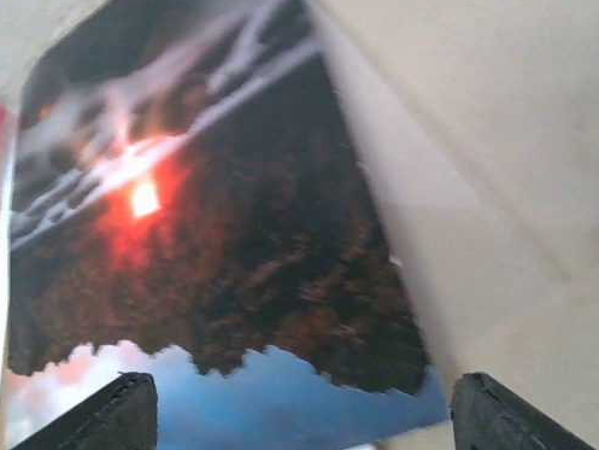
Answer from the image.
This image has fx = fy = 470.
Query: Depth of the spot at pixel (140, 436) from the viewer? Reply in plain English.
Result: From the lens, the spot at pixel (140, 436) is about 0.084 m away.
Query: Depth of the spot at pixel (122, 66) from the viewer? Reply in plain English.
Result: From the lens, the spot at pixel (122, 66) is about 0.377 m away.
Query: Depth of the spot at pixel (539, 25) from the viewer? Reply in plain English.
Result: From the lens, the spot at pixel (539, 25) is about 0.217 m away.
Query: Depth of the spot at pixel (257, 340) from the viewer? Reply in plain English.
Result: From the lens, the spot at pixel (257, 340) is about 0.238 m away.
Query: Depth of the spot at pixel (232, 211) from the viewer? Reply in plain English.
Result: From the lens, the spot at pixel (232, 211) is about 0.272 m away.
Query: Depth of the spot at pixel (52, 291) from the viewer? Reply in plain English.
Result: From the lens, the spot at pixel (52, 291) is about 0.339 m away.
